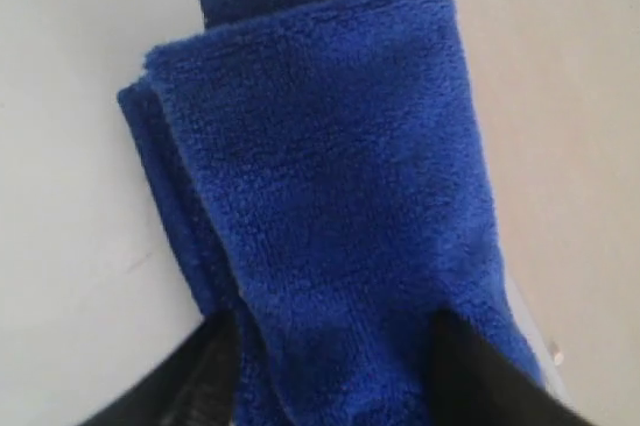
Horizontal and vertical move so the jaws point at the blue cloth at (308,140) (centimetres)? Just the number. Positive means right and up.
[+0, +5]

